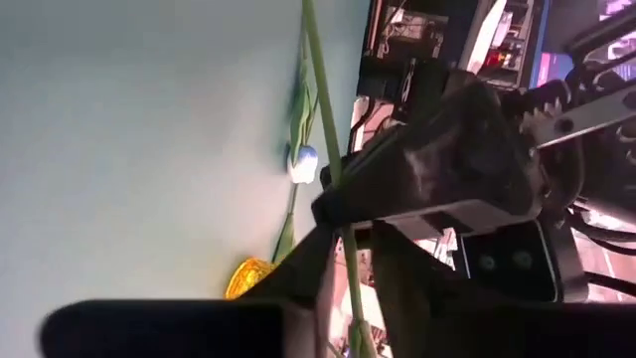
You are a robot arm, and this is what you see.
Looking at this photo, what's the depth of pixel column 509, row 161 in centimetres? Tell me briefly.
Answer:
Maybe 12.2 cm.
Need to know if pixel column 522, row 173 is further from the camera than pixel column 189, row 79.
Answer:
No.
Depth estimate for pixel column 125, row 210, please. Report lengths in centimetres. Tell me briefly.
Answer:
Close to 19.0 cm.
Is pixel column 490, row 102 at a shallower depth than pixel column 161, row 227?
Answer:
Yes.
